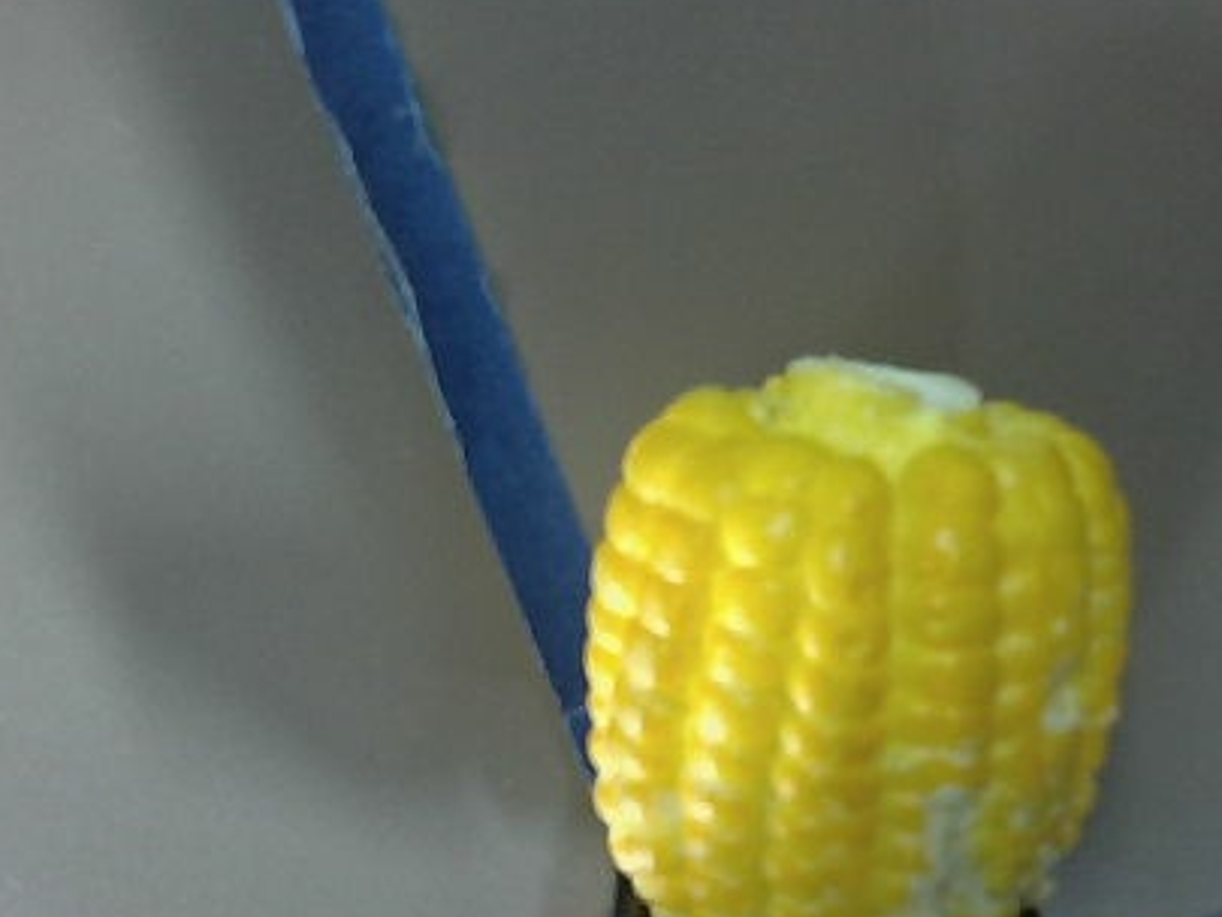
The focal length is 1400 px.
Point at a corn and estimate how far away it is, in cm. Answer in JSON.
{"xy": [858, 613], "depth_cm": 12.1}
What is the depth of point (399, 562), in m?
0.17
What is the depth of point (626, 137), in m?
0.16
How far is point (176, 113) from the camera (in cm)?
15.3
